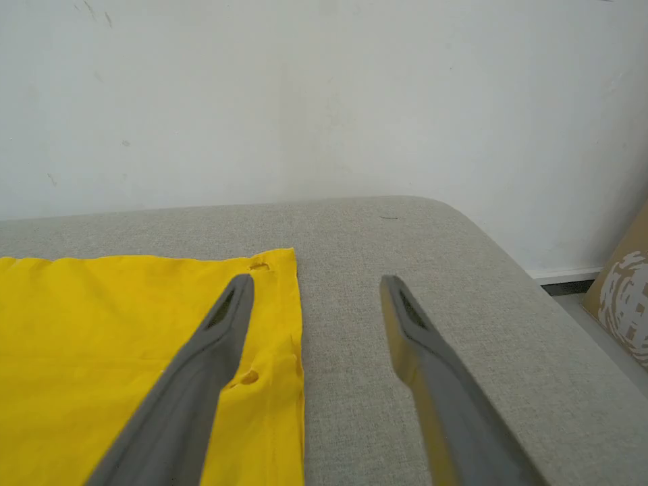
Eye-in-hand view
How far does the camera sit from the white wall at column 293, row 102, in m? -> 0.465 m
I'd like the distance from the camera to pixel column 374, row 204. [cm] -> 42.6 cm
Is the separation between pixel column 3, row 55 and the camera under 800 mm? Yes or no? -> yes
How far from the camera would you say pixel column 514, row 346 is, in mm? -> 237 mm
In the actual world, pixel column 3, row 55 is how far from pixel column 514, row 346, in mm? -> 635 mm
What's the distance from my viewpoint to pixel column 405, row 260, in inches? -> 12.3 in
